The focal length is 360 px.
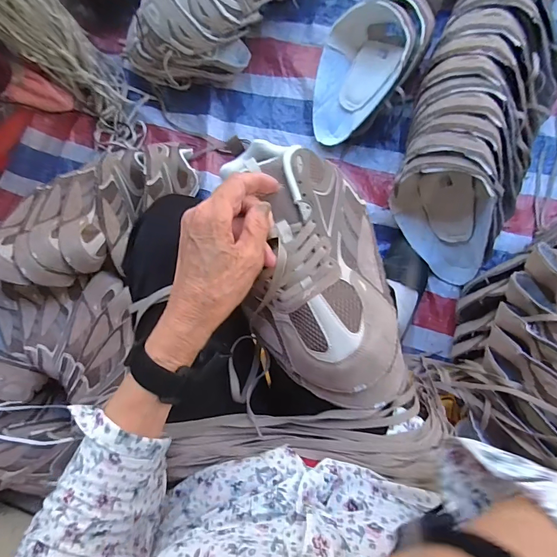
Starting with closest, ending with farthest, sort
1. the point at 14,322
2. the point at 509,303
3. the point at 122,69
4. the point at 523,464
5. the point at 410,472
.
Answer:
the point at 523,464 < the point at 410,472 < the point at 509,303 < the point at 14,322 < the point at 122,69

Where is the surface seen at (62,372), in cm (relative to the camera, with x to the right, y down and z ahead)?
(-41.3, 18.0, 66.8)

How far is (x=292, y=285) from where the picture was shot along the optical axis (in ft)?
1.103

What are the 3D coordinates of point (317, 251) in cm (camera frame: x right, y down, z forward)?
(3.6, -2.4, 33.7)

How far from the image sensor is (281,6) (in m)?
0.855

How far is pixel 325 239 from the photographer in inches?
13.49

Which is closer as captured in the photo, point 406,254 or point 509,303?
point 509,303

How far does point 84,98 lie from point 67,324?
550 millimetres

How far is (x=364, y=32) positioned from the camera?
2.607 ft

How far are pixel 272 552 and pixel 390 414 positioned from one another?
166 millimetres

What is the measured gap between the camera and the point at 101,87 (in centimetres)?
84.4

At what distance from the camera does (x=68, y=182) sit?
72.6 cm

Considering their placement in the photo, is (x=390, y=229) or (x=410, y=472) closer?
(x=410, y=472)

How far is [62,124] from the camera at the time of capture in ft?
2.870

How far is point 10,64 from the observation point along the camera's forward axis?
2.328 feet

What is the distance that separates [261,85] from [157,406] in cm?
80.0

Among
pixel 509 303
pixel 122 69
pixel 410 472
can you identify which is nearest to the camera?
pixel 410 472

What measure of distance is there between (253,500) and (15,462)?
647 mm

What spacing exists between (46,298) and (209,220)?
0.635 m

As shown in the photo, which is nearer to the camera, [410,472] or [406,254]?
[410,472]

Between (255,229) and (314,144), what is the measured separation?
587 millimetres

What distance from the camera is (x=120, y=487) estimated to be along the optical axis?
0.876 feet

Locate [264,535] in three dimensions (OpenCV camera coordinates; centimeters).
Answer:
(-1.0, 18.7, 25.5)
